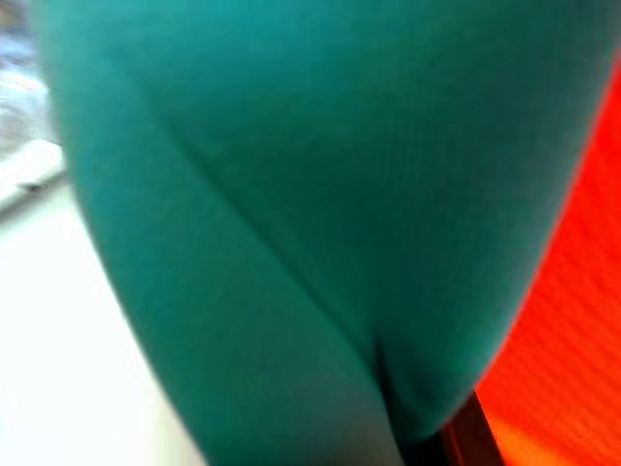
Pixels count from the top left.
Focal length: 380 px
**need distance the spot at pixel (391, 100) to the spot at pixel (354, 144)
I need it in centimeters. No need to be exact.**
Best guess: 1 cm.

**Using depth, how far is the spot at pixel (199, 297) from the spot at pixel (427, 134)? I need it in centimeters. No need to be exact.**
Looks like 5 cm.

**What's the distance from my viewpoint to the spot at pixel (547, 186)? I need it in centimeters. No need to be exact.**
7 cm, roughly.

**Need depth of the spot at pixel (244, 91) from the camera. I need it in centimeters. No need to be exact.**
About 7 cm from the camera.

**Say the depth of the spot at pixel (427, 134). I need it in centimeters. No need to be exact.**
6 cm from the camera.

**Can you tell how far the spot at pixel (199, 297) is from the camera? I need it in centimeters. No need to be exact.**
6 cm, roughly.

